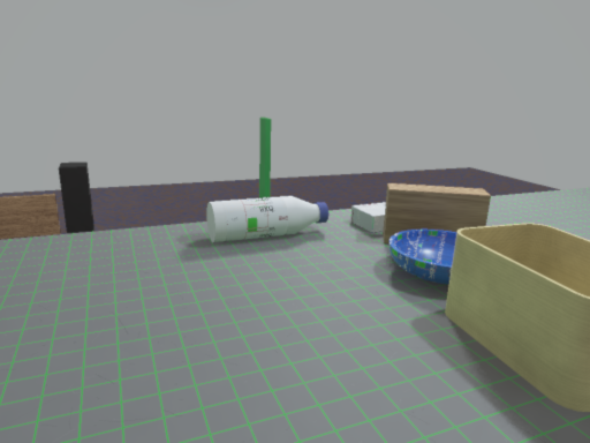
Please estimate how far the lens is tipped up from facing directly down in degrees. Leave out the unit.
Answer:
73
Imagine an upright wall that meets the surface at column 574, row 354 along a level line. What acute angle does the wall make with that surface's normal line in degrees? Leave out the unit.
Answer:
90
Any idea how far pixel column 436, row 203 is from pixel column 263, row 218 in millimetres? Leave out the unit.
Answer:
229
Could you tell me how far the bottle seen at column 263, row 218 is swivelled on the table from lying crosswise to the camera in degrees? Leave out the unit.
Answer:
22
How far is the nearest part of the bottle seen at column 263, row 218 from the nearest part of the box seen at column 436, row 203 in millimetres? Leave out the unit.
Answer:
79
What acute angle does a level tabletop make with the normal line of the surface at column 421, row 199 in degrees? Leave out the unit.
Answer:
0
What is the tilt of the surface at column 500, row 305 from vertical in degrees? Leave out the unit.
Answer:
0
